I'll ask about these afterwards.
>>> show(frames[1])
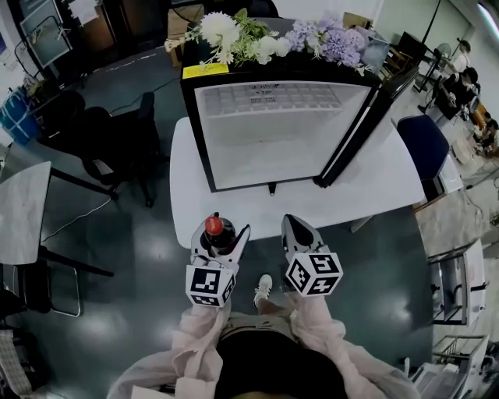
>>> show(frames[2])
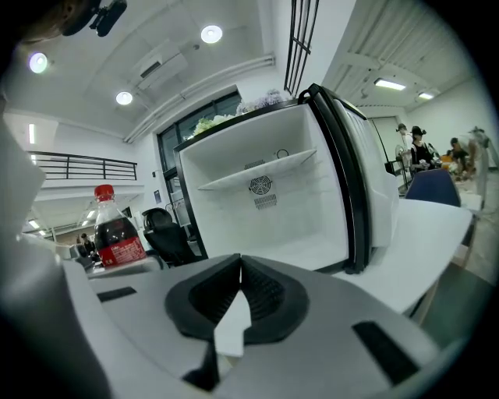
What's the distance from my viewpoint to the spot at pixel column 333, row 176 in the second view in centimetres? about 23.9 cm
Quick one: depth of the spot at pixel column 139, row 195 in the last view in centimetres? about 386.2 cm
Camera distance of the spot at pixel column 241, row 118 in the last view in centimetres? about 27.2 cm
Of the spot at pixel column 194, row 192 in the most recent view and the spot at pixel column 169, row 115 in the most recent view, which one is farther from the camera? the spot at pixel column 169, row 115 in the most recent view
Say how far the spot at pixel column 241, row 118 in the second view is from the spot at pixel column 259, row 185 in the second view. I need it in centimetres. about 26.8 cm
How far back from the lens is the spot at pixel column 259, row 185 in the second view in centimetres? about 48.1 cm
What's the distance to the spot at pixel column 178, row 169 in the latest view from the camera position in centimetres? about 31.8 cm
